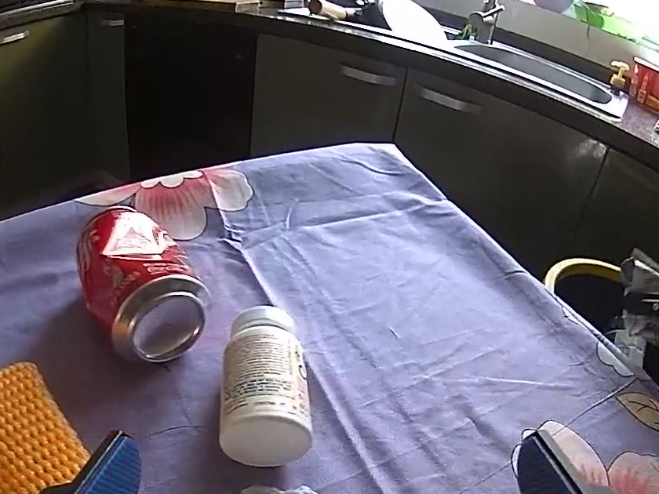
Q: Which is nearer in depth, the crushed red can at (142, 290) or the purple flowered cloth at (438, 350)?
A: crushed red can
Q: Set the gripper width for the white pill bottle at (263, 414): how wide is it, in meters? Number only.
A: 0.043
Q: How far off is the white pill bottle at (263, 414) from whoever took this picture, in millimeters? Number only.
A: 220
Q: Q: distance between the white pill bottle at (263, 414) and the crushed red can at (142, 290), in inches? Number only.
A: 3.8
